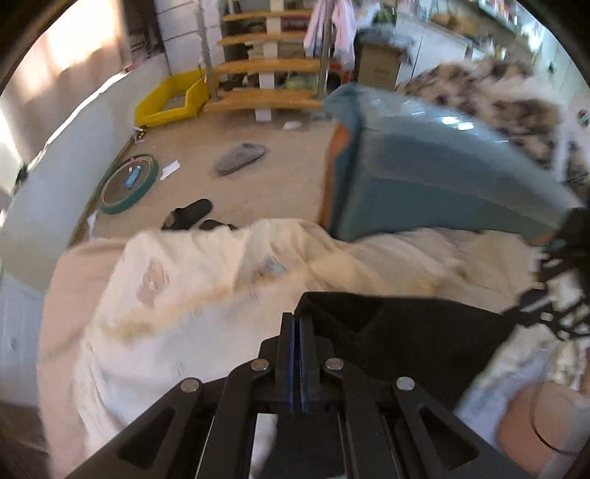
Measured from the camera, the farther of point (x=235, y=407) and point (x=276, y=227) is point (x=276, y=227).
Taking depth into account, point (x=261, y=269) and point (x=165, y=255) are 0.164m apart.
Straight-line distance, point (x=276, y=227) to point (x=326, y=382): 0.278m.
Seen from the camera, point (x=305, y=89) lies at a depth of 1.070m.
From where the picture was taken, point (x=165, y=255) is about 0.323m away.
